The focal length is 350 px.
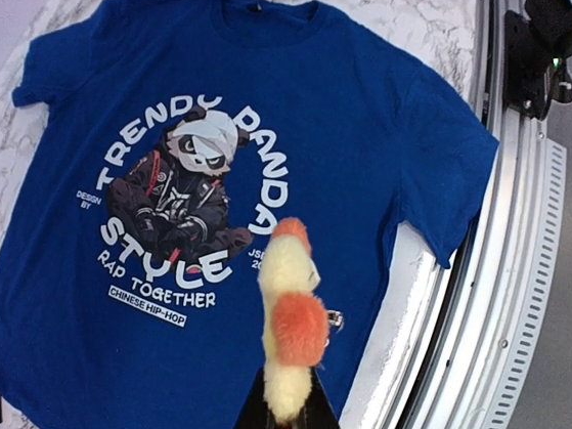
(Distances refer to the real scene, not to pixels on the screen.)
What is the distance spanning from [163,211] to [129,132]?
0.110m

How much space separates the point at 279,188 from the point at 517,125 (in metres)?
0.329

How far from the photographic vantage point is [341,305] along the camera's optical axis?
33.3 centimetres

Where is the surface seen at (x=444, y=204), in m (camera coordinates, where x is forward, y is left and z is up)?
(0.351, -0.171, 0.010)

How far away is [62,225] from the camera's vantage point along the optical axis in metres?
0.356

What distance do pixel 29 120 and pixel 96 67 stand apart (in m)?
0.128

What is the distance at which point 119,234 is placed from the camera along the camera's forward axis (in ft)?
1.158

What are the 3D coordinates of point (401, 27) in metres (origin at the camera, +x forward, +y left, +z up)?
(0.401, -0.155, 0.248)

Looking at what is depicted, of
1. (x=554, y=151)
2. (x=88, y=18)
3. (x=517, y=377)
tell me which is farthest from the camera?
(x=88, y=18)

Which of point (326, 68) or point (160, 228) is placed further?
point (326, 68)

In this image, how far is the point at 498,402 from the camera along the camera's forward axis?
1.043 ft

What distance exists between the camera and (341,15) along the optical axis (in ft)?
1.270

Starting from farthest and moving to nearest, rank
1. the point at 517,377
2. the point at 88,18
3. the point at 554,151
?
the point at 88,18, the point at 554,151, the point at 517,377

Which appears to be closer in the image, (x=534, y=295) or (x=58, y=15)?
(x=534, y=295)

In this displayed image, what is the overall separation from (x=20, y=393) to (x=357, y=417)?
1.337ft

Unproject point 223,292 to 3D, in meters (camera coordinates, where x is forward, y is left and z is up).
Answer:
(0.339, 0.062, -0.078)

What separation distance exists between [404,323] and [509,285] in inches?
5.63

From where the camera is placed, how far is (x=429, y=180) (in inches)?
13.89

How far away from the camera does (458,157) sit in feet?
1.184

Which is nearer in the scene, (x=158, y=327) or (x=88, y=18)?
(x=158, y=327)

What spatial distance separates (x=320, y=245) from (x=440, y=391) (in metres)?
0.214

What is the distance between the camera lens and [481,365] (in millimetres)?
329

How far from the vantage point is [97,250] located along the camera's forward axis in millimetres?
350
